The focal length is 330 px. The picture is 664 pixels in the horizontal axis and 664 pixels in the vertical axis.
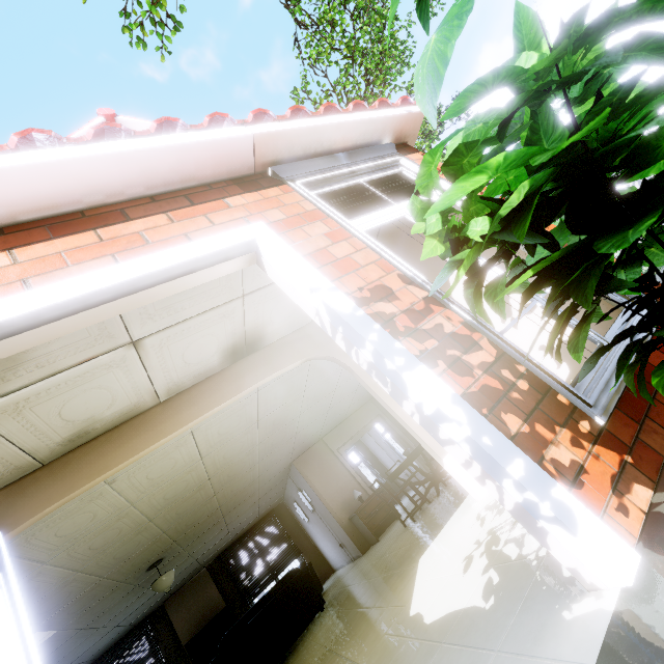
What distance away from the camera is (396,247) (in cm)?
396

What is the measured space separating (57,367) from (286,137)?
232 cm

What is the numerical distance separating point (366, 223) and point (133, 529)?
18.6 ft

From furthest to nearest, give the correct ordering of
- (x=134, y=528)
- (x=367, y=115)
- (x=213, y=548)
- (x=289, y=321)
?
(x=213, y=548), (x=134, y=528), (x=289, y=321), (x=367, y=115)

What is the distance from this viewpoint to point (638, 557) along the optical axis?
3.66 ft

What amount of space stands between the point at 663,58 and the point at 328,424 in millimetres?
8829

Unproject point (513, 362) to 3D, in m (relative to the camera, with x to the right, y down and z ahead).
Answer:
(0.90, 0.15, 1.65)

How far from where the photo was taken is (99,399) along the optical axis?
9.18 ft

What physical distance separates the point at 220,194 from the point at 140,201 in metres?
0.48

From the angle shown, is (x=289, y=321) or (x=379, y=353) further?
(x=289, y=321)

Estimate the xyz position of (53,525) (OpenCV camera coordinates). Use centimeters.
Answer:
(-302, 209, 359)

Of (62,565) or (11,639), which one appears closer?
(11,639)

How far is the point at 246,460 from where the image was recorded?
21.1 ft

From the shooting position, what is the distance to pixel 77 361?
2412 millimetres

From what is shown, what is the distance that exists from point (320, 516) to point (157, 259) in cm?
938

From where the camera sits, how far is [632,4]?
29.7 inches

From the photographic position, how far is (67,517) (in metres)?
3.67

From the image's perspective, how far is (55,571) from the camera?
427 cm

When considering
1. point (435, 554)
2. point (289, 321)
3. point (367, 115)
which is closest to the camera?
point (367, 115)

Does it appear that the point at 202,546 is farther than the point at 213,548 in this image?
No

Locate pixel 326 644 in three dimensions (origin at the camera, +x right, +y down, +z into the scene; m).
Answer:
(-0.07, 3.59, 3.81)

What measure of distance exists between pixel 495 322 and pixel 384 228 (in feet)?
5.40

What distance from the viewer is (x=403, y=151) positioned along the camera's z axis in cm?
322
